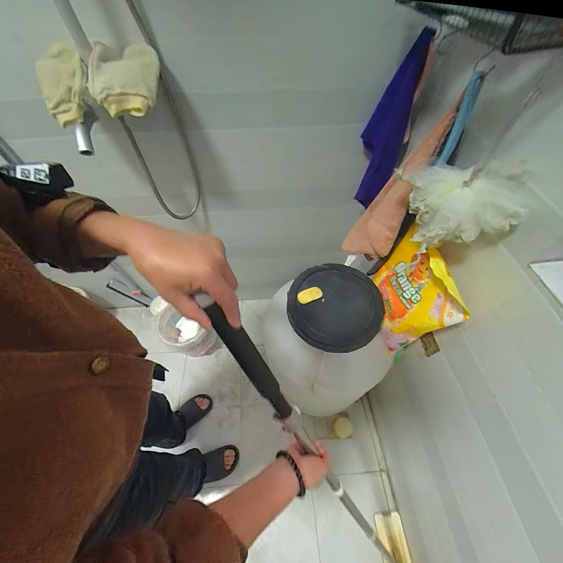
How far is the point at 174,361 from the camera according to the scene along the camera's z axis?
1.286m

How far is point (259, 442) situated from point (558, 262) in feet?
3.807

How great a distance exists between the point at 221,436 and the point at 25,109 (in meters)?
1.291

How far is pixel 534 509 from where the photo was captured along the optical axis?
753 millimetres

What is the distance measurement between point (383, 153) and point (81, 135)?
75.3 cm

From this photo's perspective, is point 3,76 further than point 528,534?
No

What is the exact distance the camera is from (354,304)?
0.702 meters

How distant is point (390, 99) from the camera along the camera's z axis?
637mm

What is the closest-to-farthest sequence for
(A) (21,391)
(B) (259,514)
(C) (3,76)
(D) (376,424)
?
(A) (21,391) → (B) (259,514) → (C) (3,76) → (D) (376,424)

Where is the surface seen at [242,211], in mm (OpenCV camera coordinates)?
(-152, -278, 971)

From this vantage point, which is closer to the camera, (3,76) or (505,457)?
(3,76)

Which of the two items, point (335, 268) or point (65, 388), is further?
point (335, 268)

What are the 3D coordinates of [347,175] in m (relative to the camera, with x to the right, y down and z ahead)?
(0.241, -0.384, 0.894)

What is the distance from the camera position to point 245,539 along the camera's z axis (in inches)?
12.74

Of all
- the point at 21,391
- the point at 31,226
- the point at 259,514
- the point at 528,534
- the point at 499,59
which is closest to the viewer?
the point at 21,391

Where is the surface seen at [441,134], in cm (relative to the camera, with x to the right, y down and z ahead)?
(31.8, -29.3, 48.9)

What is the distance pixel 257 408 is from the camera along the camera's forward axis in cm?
119.3

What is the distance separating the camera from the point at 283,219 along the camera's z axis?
102.3cm

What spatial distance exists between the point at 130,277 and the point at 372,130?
123.9cm

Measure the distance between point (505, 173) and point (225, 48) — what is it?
525 mm

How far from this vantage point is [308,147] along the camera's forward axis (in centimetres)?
84.2

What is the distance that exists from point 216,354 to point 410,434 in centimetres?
97.9

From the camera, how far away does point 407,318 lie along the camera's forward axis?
0.624 m
